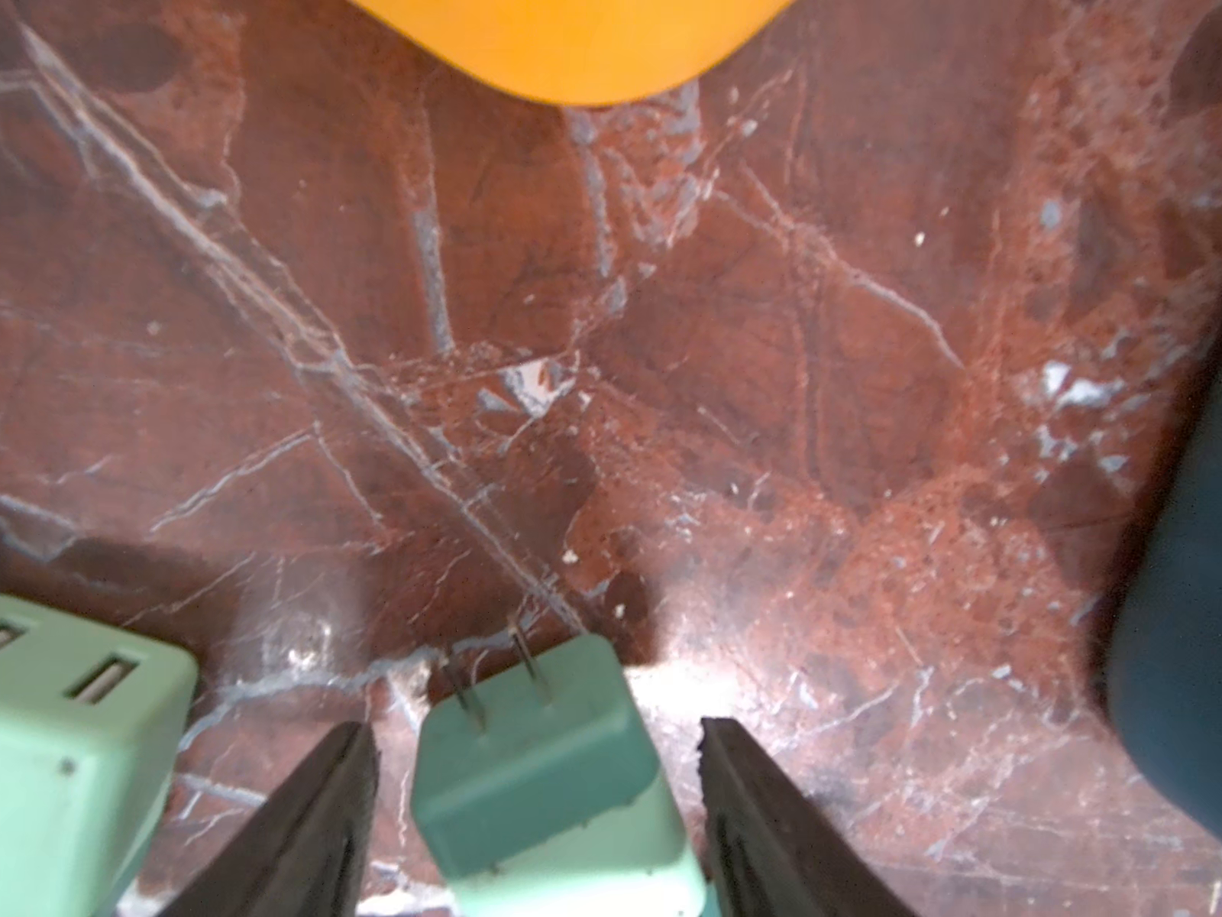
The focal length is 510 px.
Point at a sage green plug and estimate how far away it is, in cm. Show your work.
Pixel: (543, 763)
Edges: (436, 864), (664, 769)
Span in the image = √((664 - 436)² + (864 - 769)²) = 247 px
True span ≈ 4.0 cm
Distance = focal length · true span / span in the image = 510 · 4.0 / 247 = 8.3 cm
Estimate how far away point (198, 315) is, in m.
0.087
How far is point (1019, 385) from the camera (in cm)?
10.6
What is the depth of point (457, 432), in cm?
9.6
